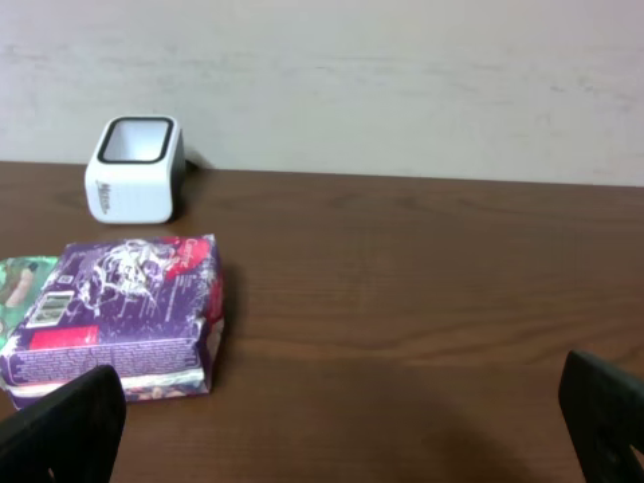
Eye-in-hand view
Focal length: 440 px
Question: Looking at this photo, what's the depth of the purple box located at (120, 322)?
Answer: 0.266 meters.

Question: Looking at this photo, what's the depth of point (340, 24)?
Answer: 0.519 meters.

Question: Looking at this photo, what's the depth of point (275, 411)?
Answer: 0.281 meters.

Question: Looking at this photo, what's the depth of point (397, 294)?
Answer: 0.385 meters.

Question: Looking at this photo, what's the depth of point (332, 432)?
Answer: 0.269 meters.

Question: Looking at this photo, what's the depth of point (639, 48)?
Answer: 0.518 meters.

